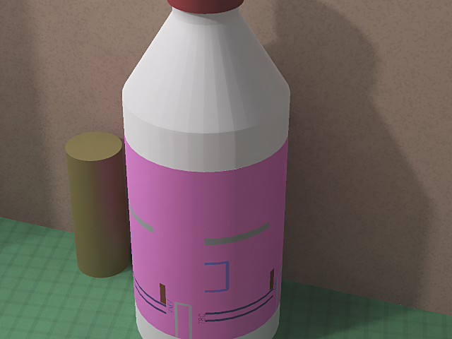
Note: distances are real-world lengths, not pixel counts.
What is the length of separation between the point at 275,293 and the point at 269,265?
0.022m

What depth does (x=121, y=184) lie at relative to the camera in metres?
0.448

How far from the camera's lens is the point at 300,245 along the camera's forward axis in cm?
45.3

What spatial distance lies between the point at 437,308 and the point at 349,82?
0.125 m

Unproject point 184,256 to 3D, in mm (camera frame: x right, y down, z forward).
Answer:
(-17, 36, 383)

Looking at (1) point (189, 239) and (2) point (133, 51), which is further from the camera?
(2) point (133, 51)

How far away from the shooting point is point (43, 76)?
45.1cm

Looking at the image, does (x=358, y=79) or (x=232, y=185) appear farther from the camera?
(x=358, y=79)

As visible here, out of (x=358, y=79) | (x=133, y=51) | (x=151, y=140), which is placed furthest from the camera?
(x=133, y=51)

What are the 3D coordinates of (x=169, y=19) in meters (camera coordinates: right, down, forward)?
(-0.022, -0.059, 0.359)

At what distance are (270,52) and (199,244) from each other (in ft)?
0.299

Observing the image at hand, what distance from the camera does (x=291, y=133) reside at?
1.382 feet

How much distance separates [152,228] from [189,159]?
43 mm

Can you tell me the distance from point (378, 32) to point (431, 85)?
32mm

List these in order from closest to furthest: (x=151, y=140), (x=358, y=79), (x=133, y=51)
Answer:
(x=151, y=140) < (x=358, y=79) < (x=133, y=51)

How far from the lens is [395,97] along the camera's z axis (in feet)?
1.295

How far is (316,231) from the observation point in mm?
445

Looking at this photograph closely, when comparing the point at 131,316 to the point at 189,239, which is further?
the point at 131,316

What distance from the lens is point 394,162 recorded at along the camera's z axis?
1.349 ft

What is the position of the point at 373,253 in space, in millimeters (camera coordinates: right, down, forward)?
(71, 41, 441)

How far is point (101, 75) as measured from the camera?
0.439 meters

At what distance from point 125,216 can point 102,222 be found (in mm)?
15

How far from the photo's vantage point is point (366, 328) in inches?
17.23
